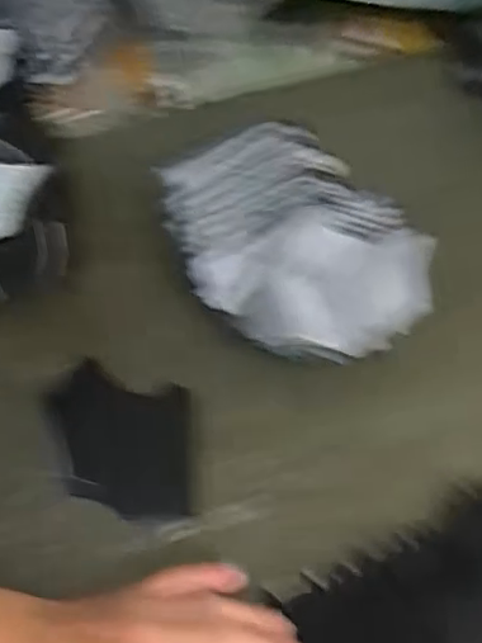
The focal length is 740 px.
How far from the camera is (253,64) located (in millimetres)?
779

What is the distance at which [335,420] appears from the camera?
1.723 ft

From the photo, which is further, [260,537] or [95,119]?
[95,119]

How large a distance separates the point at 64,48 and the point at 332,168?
12.84 inches

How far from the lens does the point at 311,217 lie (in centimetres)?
51.0

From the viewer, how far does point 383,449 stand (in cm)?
51.3

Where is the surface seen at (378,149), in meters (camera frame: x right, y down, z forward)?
(0.142, -0.175, 0.804)

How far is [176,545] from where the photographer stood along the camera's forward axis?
1.480ft

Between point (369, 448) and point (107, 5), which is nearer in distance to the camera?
point (369, 448)

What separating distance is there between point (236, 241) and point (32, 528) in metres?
0.236

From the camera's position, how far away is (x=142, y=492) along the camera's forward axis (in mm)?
475

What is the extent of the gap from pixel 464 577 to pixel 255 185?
30.4cm

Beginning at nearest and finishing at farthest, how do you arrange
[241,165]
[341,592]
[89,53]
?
1. [341,592]
2. [241,165]
3. [89,53]

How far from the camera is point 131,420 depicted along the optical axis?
1.673 ft

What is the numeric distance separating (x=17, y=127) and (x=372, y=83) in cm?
36.8

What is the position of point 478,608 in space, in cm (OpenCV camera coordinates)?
(13.3, 16.0, 40.0)

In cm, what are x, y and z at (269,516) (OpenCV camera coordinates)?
(1.9, 12.8, 47.4)

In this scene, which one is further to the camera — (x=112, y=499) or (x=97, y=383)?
(x=97, y=383)

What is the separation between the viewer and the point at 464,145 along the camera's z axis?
789mm

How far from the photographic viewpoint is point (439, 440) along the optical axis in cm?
51.7

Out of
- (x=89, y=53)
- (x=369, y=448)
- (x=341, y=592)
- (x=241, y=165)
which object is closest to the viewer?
(x=341, y=592)

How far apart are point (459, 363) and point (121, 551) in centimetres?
28.1

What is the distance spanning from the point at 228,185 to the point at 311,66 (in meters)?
0.262
